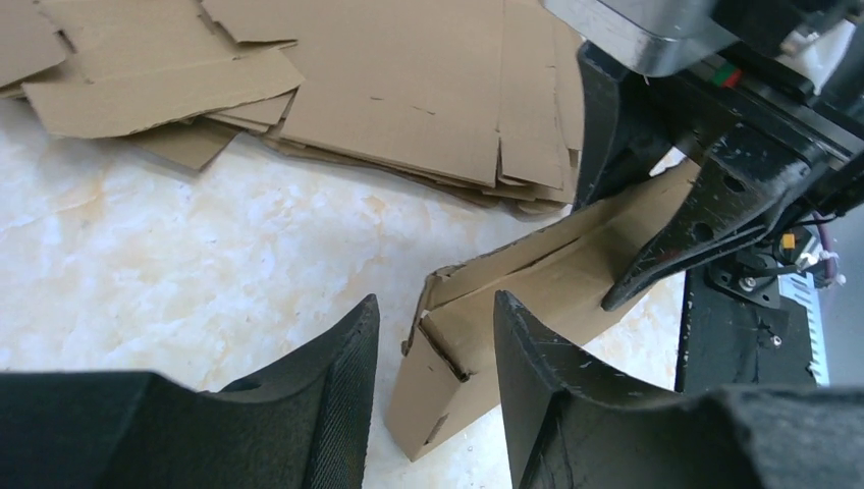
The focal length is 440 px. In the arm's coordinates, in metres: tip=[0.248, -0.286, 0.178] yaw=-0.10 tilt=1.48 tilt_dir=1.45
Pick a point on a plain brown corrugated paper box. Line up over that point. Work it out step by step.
Plain brown corrugated paper box: pixel (559, 267)
Spot straight below the gripper: (428, 329)
Error right in the picture ≈ 0.061 m
Error up in the picture ≈ 0.036 m
Picture right, in the arm's axes = (cos(yaw), sin(yaw)) = (cos(-0.10), sin(-0.10)) = (0.995, -0.100)
Picture up, in the arm's axes = (-sin(yaw), cos(yaw)) = (0.100, 0.995)
Move = error right × picture right + error up × picture up = 0.061 × (0.995, -0.100) + 0.036 × (0.100, 0.995) = (0.064, 0.030) m
New position = tip + move = (0.248, -0.286) + (0.064, 0.030) = (0.312, -0.256) m
Length of the move = √(0.064² + 0.030²) = 0.071 m
Lined up to begin with (within 0.02 m)? 0.071 ≥ 0.02, so no
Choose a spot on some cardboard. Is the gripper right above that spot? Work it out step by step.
Cardboard: pixel (31, 46)
Spot straight below the gripper: (428, 329)
Error right in the picture ≈ -0.274 m
Error up in the picture ≈ 0.219 m
Picture right, in the arm's axes = (cos(yaw), sin(yaw)) = (cos(-0.10), sin(-0.10)) = (0.995, -0.100)
Picture up, in the arm's axes = (-sin(yaw), cos(yaw)) = (0.100, 0.995)
Move = error right × picture right + error up × picture up = -0.274 × (0.995, -0.100) + 0.219 × (0.100, 0.995) = (-0.251, 0.245) m
New position = tip + move = (0.248, -0.286) + (-0.251, 0.245) = (-0.003, -0.041) m
Length of the move = √((-0.251)² + 0.245²) = 0.351 m
Lined up (within 0.02 m)? 0.351 ≥ 0.02, so no
